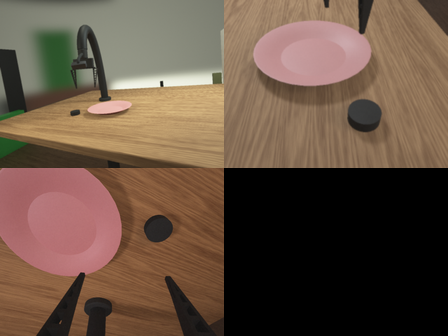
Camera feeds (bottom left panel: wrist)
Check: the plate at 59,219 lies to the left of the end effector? yep
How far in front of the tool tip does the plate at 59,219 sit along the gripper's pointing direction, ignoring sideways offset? 12.5 centimetres
